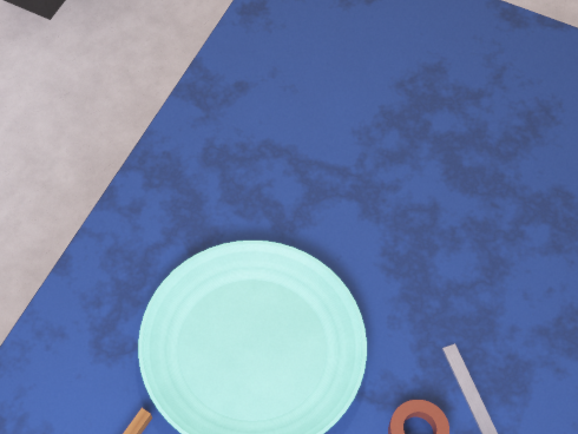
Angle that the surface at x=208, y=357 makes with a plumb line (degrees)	90 degrees
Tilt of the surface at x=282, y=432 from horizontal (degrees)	22 degrees
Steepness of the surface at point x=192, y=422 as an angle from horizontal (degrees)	25 degrees
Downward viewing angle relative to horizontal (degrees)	62 degrees
